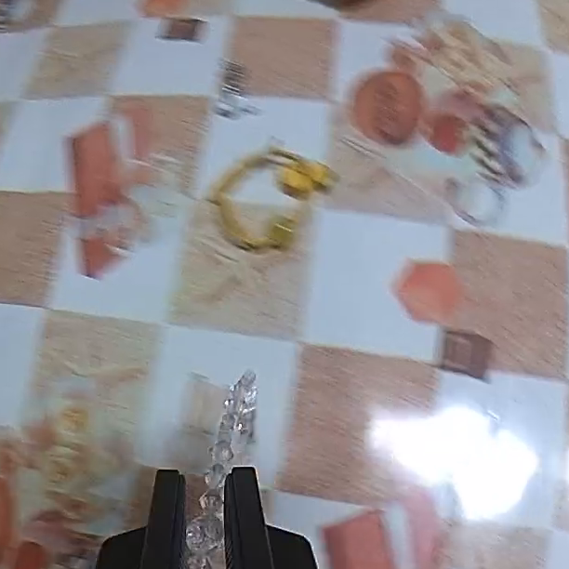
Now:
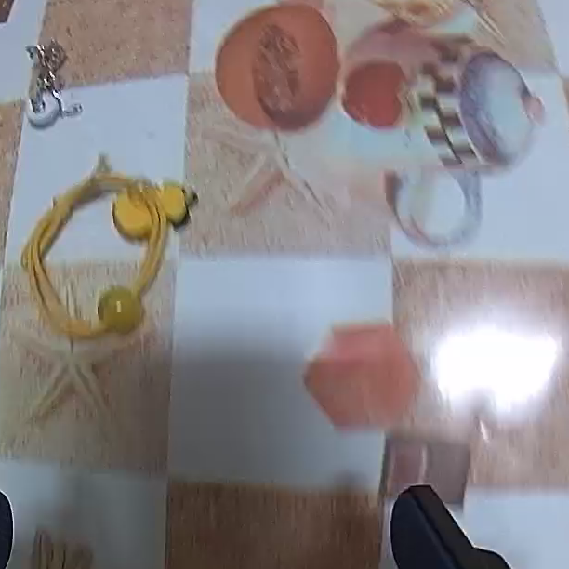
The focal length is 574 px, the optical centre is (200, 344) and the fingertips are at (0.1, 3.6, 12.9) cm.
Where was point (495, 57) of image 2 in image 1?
[519, 120]
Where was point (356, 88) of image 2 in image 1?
[435, 128]
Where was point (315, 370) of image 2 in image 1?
[401, 285]
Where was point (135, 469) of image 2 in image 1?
[278, 335]
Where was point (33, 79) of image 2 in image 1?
[220, 84]
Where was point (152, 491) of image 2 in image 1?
[288, 350]
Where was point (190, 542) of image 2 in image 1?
[311, 386]
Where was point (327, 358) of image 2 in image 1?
[408, 279]
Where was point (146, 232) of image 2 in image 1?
[303, 191]
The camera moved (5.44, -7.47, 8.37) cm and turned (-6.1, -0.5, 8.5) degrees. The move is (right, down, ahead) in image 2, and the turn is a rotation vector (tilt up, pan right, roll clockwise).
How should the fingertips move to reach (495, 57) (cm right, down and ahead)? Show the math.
In image 1: (519, 120)
Lens distortion: too large to triangulate
Estimated depth ≈ 15.6 cm
Right of the camera ≈ 9.9 cm
Down from the camera ≈ -9.6 cm
From the fingertips = (right, down, depth) - fingertips = (9.9, -9.6, 15.6) - (0.1, 3.6, 12.9) = (9.8, -13.2, 2.7) cm
Would closing now pinch that exact spot? no
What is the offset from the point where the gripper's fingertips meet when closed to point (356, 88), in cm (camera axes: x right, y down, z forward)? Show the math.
In image 1: (435, 128)
Lens distortion: too large to triangulate
Estimated depth ≈ 16.7 cm
Right of the camera ≈ 5.1 cm
Down from the camera ≈ -8.2 cm
From the fingertips = (right, down, depth) - fingertips = (5.1, -8.2, 16.7) - (0.1, 3.6, 12.9) = (5.0, -11.8, 3.8) cm
Would closing now pinch that exact spot? no
